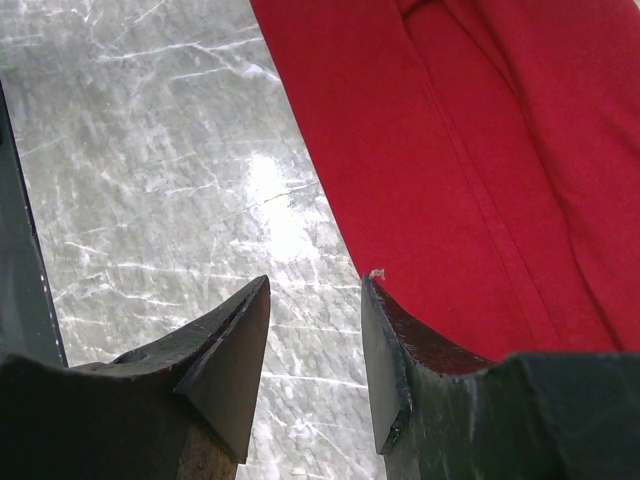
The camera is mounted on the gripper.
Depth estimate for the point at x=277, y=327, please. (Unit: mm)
The camera is 319 millimetres from the point at x=277, y=327.

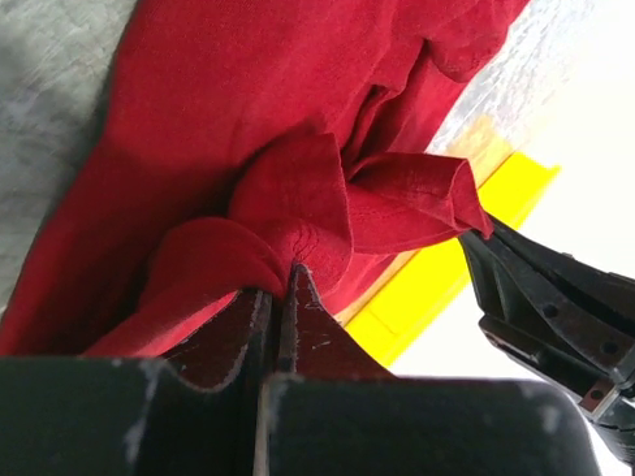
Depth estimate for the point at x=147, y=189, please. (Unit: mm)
The camera is 164 millimetres from the point at x=147, y=189.

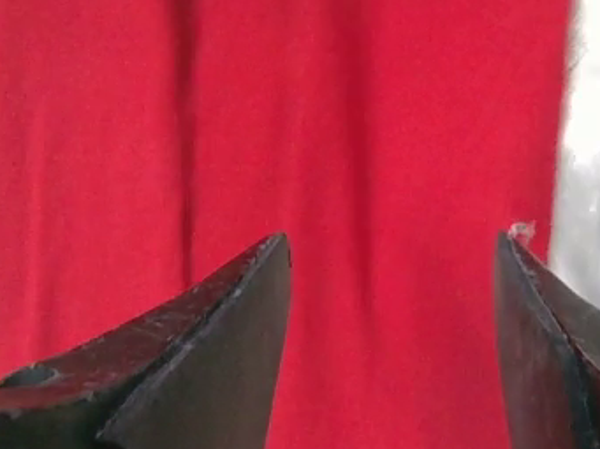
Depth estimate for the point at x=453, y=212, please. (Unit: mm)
The camera is 243 millimetres from the point at x=453, y=212.

